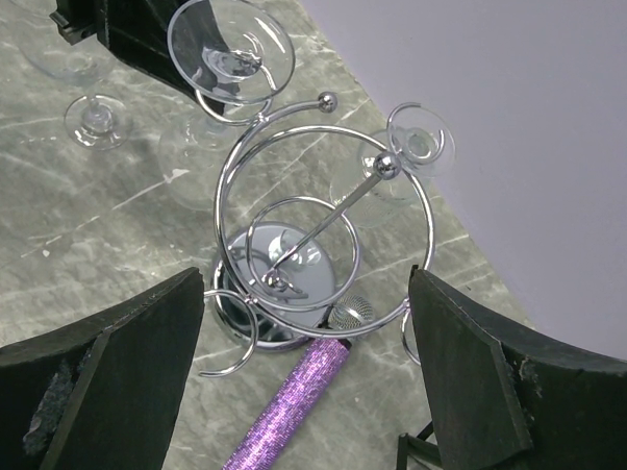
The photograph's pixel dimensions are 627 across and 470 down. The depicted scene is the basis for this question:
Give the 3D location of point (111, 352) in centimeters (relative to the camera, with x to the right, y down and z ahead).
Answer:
(-4.2, 2.4, 8.6)

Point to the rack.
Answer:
[324, 220]

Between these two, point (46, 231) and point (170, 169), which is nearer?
point (46, 231)

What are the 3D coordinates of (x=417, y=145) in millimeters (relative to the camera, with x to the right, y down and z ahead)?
(76, -65, 297)

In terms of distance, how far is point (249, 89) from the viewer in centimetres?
24.3

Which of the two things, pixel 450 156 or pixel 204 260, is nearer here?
pixel 450 156

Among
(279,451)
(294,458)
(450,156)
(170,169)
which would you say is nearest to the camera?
(450,156)

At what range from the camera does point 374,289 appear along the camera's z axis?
516 millimetres

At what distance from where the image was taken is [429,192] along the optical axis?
0.578m

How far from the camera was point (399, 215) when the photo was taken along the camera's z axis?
554mm

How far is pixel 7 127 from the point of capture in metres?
0.436

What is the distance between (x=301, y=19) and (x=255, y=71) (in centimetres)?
40.1

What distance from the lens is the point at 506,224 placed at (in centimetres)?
52.6

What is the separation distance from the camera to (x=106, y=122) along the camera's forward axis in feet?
1.532

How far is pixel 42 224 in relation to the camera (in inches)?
16.65

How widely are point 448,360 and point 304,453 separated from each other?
1.312ft

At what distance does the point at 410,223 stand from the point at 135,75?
0.396 metres

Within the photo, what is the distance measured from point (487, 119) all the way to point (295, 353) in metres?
0.349
